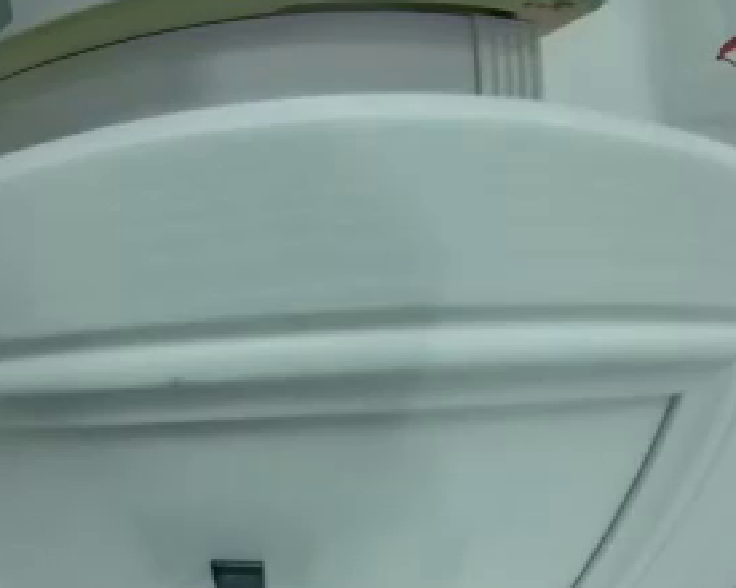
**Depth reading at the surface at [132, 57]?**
Roughly 22 centimetres.

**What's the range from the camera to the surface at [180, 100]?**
Roughly 24 centimetres.

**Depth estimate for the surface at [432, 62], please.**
Roughly 26 centimetres.

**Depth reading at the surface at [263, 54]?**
Roughly 24 centimetres.

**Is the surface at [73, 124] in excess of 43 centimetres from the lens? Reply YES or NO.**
NO.

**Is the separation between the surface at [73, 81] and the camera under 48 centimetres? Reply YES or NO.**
YES.

